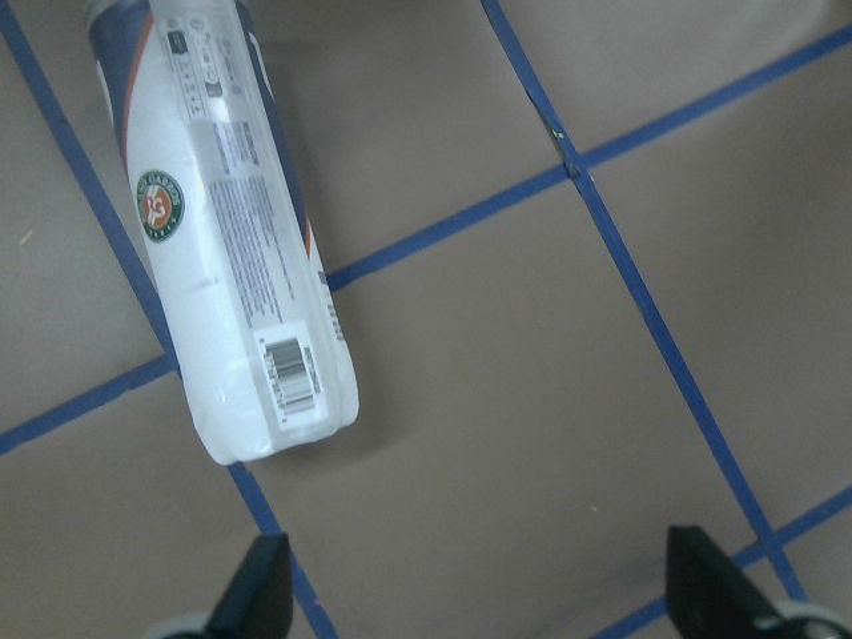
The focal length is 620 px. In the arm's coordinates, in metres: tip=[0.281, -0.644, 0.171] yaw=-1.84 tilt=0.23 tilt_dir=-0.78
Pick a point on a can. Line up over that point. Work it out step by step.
Can: pixel (261, 352)
Going straight down, the gripper lands at: (418, 460)
Offset right in the picture ~ -0.071 m
Offset up in the picture ~ 0.056 m
Picture right, in the arm's axes = (cos(yaw), sin(yaw)) = (cos(-1.84), sin(-1.84)) = (-0.266, -0.964)
Picture up, in the arm's axes = (-sin(yaw), cos(yaw)) = (0.964, -0.266)
Move = offset right * picture right + offset up * picture up = -0.071 * (-0.266, -0.964) + 0.056 * (0.964, -0.266) = (0.073, 0.054) m
New position = tip + move = (0.281, -0.644) + (0.073, 0.054) = (0.354, -0.590) m
Length of the move = sqrt(0.073**2 + 0.054**2) = 0.091 m
Lined up to begin with (within 0.02 m)? 0.091 >= 0.02, so no
